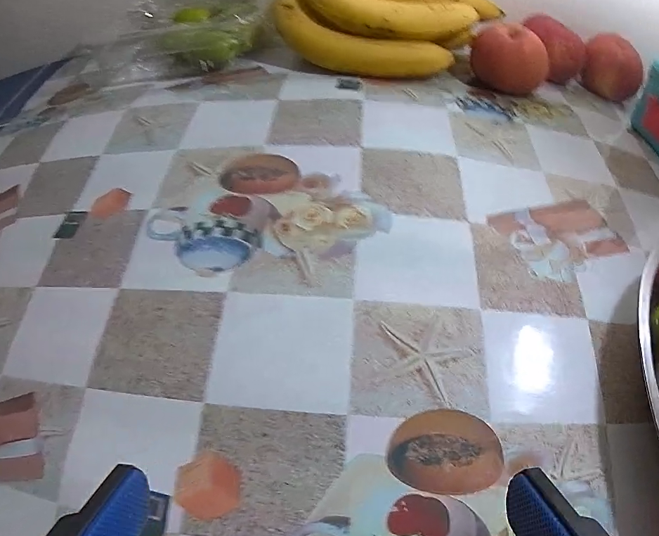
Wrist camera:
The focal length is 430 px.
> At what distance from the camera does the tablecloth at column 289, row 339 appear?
20.4 cm
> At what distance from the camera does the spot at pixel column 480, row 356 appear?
19.8 cm
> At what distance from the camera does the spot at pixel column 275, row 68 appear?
37.6 cm
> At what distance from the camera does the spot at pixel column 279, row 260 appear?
23.4 cm
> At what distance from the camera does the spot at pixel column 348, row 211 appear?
25.4 cm
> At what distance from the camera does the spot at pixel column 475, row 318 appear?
21.1 cm
